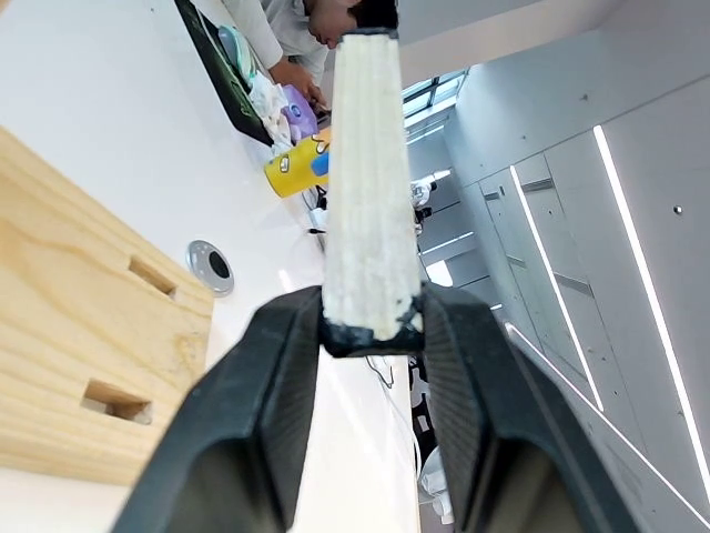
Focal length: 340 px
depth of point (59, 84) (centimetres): 23.4
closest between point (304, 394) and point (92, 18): point (304, 394)
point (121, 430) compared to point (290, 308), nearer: point (290, 308)
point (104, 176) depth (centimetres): 24.2
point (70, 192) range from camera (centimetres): 18.1
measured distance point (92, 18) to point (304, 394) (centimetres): 41.2
